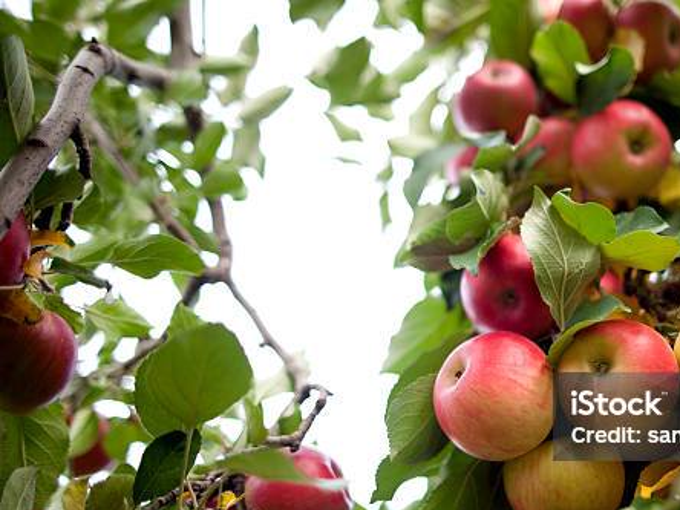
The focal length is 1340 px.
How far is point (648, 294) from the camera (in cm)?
85.4
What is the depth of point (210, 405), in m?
0.68
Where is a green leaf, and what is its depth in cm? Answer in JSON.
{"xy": [558, 258], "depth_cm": 75.2}
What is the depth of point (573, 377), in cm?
72.4
